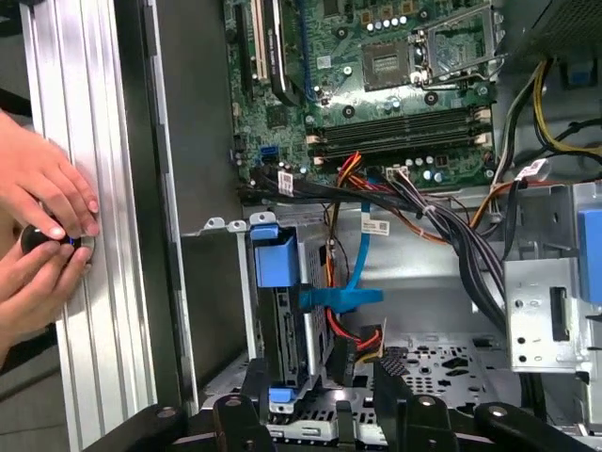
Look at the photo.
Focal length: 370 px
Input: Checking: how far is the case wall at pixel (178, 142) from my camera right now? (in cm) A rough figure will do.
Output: 25 cm
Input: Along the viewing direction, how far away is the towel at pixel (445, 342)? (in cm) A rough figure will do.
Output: no towel visible
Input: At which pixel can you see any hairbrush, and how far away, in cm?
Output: hairbrush not visible
